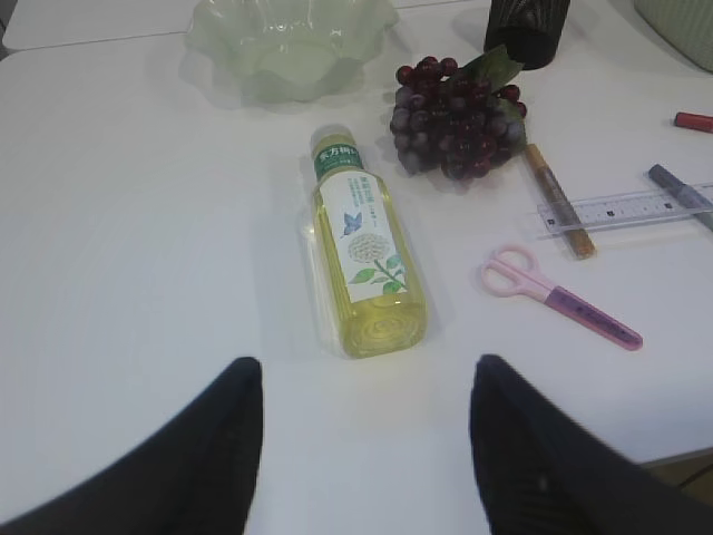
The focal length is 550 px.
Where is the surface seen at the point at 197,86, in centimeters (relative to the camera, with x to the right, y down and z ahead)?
(-17.0, -17.5, 59.1)

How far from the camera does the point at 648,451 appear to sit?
0.346 m

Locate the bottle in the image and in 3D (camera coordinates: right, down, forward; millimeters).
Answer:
[363,251], at (5, 1, 367)

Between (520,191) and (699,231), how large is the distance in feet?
0.472

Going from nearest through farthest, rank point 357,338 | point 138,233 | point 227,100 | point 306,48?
1. point 357,338
2. point 138,233
3. point 227,100
4. point 306,48

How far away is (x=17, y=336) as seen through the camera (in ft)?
1.319

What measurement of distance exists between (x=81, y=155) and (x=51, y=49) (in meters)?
0.204

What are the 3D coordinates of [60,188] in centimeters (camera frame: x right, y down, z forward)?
(-26.6, -5.5, 49.7)

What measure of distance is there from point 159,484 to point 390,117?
51.1cm

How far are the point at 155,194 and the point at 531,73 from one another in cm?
40.8

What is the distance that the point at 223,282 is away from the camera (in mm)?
429

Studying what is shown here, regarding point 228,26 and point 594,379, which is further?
point 228,26

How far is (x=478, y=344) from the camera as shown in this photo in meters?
0.392

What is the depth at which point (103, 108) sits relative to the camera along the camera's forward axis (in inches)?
22.41

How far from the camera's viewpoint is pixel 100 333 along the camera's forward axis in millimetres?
402

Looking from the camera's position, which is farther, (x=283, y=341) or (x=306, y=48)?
(x=306, y=48)

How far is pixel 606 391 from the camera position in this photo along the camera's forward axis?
370 mm

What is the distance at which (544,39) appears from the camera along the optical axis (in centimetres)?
57.5
